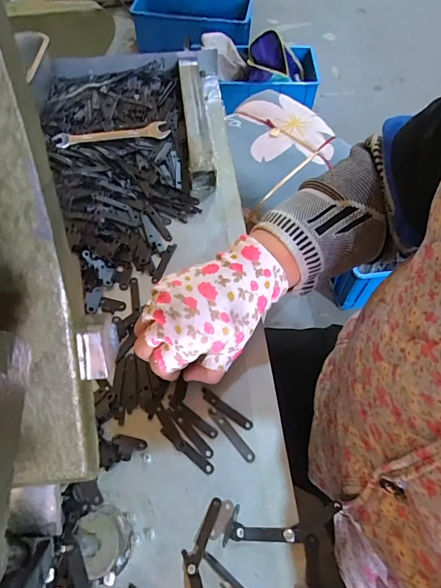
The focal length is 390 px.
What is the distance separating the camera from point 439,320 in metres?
0.231

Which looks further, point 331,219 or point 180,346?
point 331,219

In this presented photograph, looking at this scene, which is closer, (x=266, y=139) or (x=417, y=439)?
(x=417, y=439)

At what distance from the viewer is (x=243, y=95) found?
164.8 centimetres

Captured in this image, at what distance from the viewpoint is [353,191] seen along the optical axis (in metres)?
0.349

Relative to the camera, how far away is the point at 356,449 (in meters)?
0.310

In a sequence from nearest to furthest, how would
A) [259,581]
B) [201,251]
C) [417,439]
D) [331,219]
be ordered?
[417,439] < [259,581] < [331,219] < [201,251]

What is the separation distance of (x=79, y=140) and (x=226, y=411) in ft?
1.277

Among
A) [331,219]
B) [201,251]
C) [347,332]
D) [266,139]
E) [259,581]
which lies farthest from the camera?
[266,139]

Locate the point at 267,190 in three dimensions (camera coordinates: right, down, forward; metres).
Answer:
(0.103, -0.228, 0.854)

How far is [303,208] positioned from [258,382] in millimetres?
161

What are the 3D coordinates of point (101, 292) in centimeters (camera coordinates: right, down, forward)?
(-12.1, -0.1, 39.8)

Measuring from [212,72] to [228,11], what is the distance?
6.255 feet

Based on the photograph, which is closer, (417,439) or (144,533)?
(417,439)

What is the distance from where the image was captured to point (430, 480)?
23.3 cm

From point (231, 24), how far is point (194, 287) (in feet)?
6.843

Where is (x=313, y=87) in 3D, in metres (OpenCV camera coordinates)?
(0.390, -0.867, 1.636)

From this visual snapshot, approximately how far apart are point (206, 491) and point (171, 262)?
0.738 feet

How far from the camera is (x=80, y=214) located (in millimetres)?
441

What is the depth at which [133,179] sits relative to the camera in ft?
1.554

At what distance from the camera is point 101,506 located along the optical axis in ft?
0.981

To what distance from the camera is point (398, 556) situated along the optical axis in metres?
0.267

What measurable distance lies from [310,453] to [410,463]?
21.4 centimetres
